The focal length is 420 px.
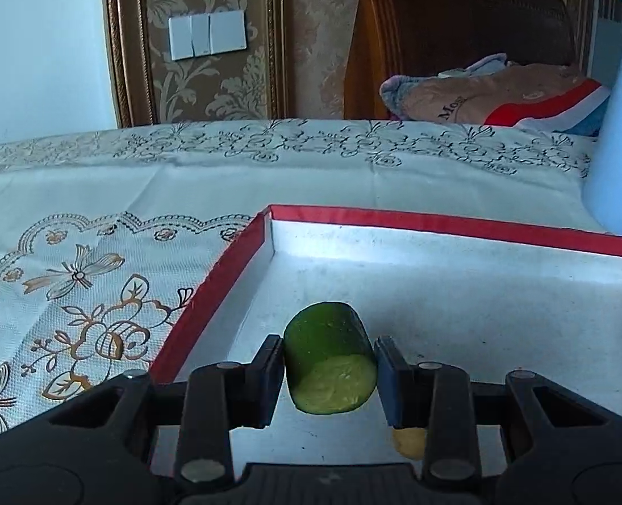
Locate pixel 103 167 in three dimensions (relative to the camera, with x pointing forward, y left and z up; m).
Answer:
(0.410, 0.222, 0.089)

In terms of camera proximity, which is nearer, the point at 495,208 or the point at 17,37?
the point at 495,208

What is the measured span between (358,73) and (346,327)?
1.068 meters

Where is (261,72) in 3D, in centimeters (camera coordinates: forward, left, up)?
(91.8, 11.7, 41.4)

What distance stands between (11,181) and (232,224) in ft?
1.036

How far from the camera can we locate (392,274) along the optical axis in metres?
0.254

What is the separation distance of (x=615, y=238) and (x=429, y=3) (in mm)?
1143

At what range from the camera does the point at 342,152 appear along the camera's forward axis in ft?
1.401

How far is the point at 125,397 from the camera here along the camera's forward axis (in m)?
0.082

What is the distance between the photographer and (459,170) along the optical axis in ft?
1.270

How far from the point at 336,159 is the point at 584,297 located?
265mm

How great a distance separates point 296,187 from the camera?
36.1cm

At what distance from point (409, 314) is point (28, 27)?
2.743 feet

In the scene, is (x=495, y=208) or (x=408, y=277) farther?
(x=495, y=208)

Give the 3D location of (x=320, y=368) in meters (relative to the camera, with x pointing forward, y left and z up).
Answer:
(0.132, -0.003, -0.037)

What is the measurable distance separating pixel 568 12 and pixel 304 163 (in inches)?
103.30

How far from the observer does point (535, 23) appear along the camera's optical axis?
62.17 inches

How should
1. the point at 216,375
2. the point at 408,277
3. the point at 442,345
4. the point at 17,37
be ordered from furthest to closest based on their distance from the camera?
the point at 17,37 > the point at 408,277 > the point at 442,345 > the point at 216,375

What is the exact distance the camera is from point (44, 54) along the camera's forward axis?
635mm

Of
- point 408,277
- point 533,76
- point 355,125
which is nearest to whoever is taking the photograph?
point 408,277

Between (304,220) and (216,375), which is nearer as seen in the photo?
(216,375)

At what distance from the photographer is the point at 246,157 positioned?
418mm

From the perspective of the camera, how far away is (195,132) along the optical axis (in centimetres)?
50.3
